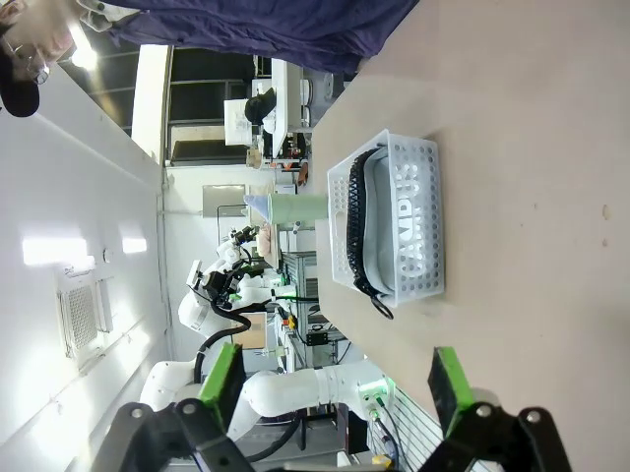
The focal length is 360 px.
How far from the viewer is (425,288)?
0.445 metres

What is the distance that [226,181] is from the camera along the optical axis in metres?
5.524

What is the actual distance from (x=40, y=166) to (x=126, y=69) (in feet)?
8.824

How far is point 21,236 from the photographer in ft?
6.914

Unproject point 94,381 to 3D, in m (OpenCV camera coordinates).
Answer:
(-1.994, 1.257, 2.797)

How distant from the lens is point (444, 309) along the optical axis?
1.527 feet

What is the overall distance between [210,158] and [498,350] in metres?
5.542

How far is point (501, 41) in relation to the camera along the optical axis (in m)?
0.281

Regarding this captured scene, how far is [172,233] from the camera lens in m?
5.532

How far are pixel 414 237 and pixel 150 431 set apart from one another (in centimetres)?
38.5

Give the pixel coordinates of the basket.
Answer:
(340, 197)

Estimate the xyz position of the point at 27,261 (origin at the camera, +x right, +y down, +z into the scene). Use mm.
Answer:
(-2142, 107, 2150)

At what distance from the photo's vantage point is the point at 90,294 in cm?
309.6

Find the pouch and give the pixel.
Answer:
(374, 231)

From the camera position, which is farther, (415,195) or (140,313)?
(140,313)

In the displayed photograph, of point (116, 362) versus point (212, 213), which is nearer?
point (116, 362)

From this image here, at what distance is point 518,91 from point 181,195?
18.613 feet

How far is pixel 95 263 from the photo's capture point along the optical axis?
129.26 inches
